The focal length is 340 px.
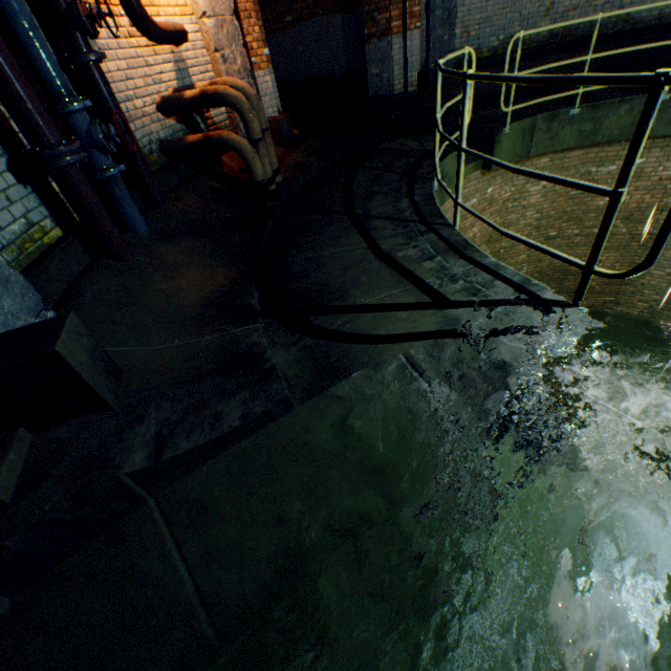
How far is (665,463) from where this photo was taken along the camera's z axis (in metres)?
1.82

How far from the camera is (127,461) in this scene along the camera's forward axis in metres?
1.58

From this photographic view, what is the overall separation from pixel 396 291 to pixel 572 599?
1.98 metres

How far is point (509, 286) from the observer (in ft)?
8.16

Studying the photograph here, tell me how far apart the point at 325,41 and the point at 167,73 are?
7442mm

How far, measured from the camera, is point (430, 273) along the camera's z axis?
2787mm

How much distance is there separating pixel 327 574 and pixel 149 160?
4814 millimetres

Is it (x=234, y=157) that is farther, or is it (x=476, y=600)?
(x=234, y=157)

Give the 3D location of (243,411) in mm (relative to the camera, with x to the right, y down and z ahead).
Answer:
(-503, 417, 1840)

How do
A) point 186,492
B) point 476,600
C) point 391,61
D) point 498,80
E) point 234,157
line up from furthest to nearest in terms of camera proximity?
point 391,61, point 234,157, point 498,80, point 186,492, point 476,600

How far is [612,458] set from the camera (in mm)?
1839

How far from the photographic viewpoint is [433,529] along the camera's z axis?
1557mm

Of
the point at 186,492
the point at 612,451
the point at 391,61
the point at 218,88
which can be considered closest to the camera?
the point at 186,492

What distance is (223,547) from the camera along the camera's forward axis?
59.4 inches

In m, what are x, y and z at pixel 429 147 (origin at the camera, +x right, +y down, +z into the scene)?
(1.84, -3.69, 6.58)

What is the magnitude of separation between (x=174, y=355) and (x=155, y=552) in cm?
113

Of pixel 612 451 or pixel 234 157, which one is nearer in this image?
pixel 612 451

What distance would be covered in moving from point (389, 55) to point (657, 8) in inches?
234

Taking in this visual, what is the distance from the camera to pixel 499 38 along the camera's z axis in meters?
8.06

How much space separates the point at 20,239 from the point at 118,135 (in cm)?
118

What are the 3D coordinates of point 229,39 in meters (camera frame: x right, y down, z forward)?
(-1.62, -4.51, 5.11)

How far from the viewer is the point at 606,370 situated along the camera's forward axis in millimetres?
10070

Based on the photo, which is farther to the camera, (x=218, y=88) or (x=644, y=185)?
(x=644, y=185)
